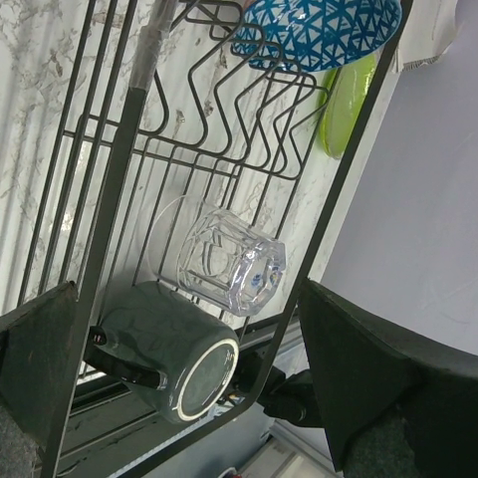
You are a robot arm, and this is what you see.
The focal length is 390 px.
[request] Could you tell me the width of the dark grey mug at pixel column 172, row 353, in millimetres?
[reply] 79 mm.
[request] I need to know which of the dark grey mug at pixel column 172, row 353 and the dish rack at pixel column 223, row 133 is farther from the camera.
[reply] The dish rack.
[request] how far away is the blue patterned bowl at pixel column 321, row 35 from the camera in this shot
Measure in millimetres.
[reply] 320 mm.
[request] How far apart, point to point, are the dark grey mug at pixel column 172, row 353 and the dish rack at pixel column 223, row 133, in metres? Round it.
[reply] 0.22 m.
